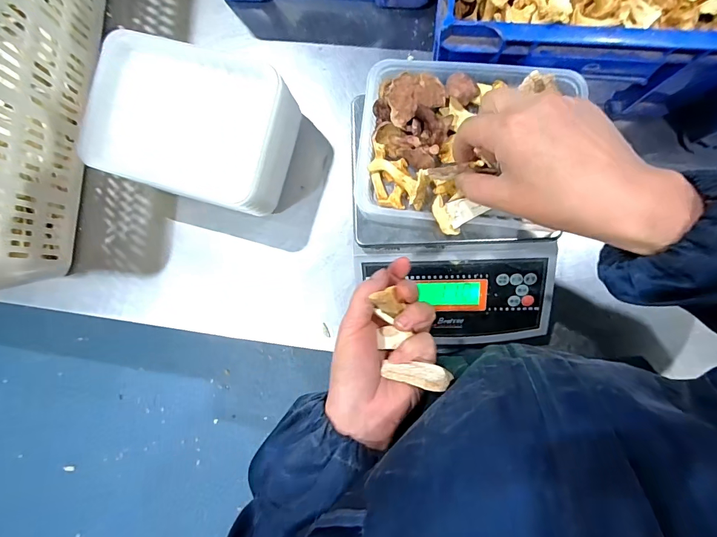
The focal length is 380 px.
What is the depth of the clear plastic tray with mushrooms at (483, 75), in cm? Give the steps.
Edges: (364, 95), (589, 95)
Physical size ≈ 18.5 cm
Size in the image = 589 − 364 = 225 px
Depth = focal length × physical size / size in the image = 380 × 18.5 / 225 = 31.2 cm
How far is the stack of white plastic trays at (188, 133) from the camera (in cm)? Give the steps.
Edges: (89, 94), (294, 149)
Physical size ≈ 22.1 cm
Size in the image = √((294 − 89)² + (149 − 94)²) = 212 px
Depth = focal length × physical size / size in the image = 380 × 22.1 / 212 = 39.6 cm
